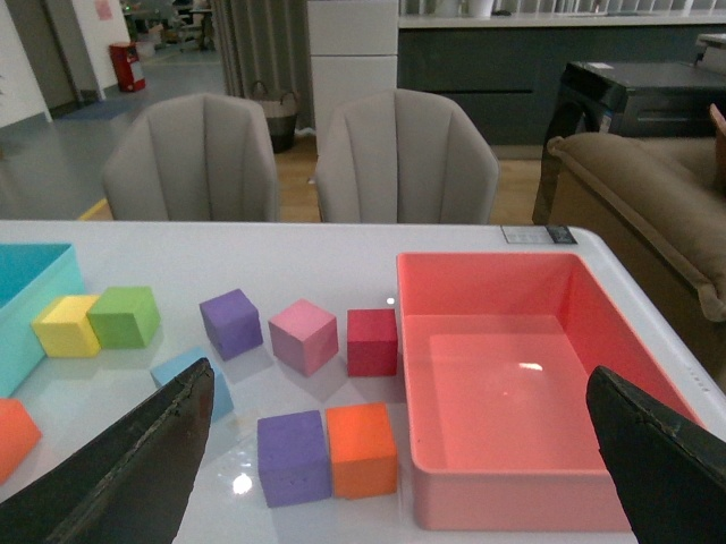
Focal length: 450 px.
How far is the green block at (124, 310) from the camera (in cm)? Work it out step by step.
Real span: about 8.1 cm
Endpoints: (124, 287), (124, 347)
Apparent span = 347 - 287 = 60 px
Distance = focal length * real span / apparent span = 450 * 8.1 / 60 = 60.8 cm
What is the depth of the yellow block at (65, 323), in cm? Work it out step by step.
Real span: about 8.1 cm
Endpoints: (65, 296), (66, 357)
Apparent span = sqrt((66 - 65)^2 + (357 - 296)^2) = 61 px
Distance = focal length * real span / apparent span = 450 * 8.1 / 61 = 59.8 cm
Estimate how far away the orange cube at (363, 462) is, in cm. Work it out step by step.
Real span: about 8.5 cm
Endpoints: (357, 405), (368, 496)
Apparent span = sqrt((368 - 357)^2 + (496 - 405)^2) = 92 px
Distance = focal length * real span / apparent span = 450 * 8.5 / 92 = 41.6 cm
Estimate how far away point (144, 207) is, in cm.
119.1
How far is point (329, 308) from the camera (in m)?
0.68
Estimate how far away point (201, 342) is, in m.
0.62
